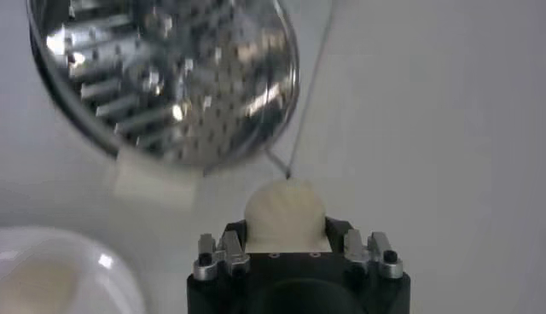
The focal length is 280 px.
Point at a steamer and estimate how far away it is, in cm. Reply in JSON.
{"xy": [163, 78], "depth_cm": 35.0}
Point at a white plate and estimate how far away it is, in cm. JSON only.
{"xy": [102, 265], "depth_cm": 40.1}
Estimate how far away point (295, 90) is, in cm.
39.0
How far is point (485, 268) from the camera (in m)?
0.329
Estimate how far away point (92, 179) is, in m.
0.418
